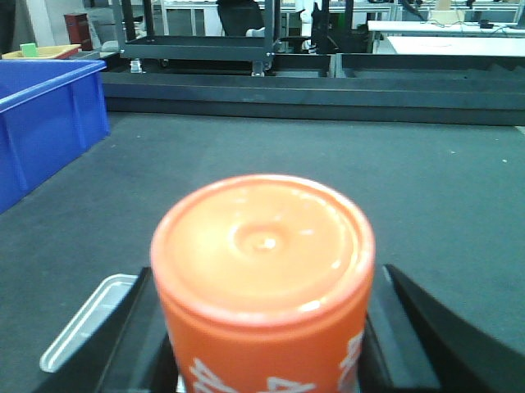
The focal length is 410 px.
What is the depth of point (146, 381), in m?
0.075
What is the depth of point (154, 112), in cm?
111.7
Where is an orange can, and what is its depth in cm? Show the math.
Location: (262, 262)
Edges: (155, 283), (372, 283)
Size in the image = 372 − 155 = 217 px
True size ≈ 4.4 cm
Depth = focal length × true size ÷ size in the image = 410 × 4.4 ÷ 217 = 8.3 cm
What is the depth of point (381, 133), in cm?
95.1
